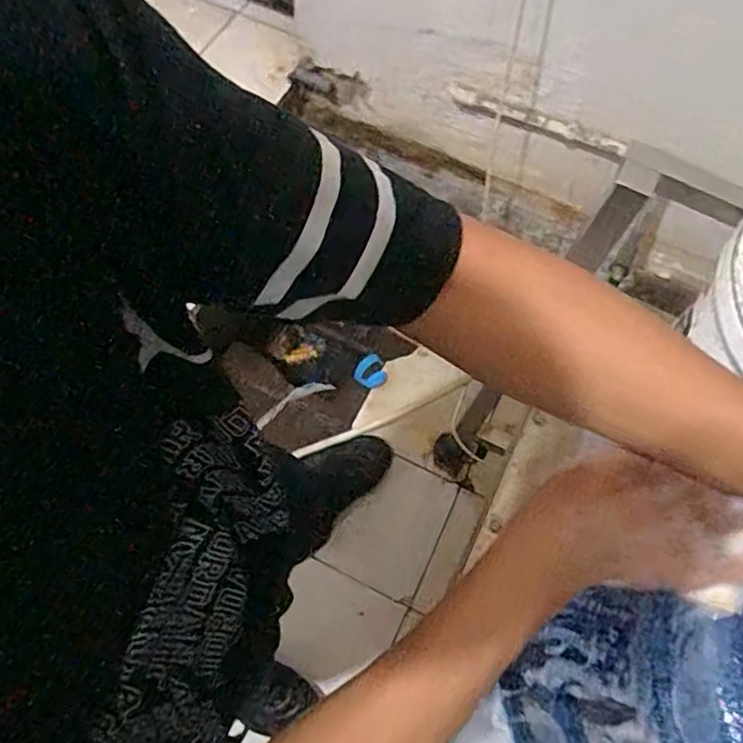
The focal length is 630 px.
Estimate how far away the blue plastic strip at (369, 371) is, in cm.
161.8
